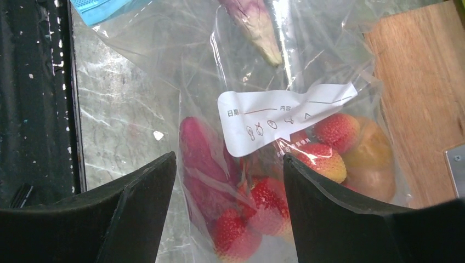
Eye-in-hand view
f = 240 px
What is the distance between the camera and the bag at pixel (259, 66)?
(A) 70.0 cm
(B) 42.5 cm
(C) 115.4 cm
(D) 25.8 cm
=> D
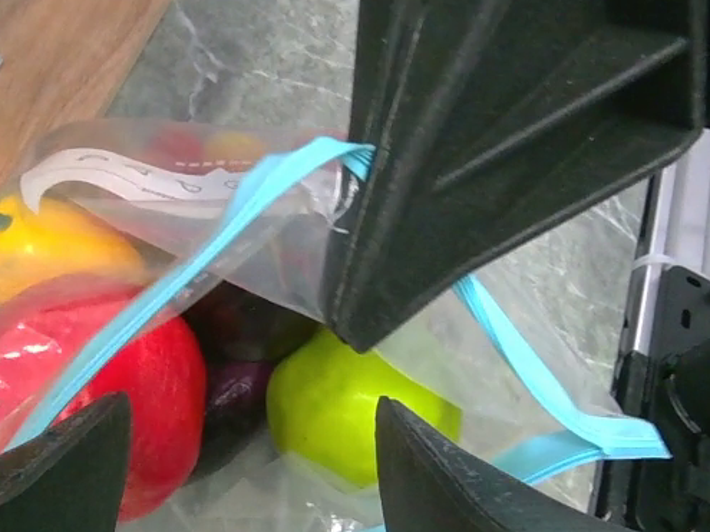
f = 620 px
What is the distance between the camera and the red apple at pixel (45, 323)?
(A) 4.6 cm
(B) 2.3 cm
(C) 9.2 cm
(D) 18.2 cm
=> D
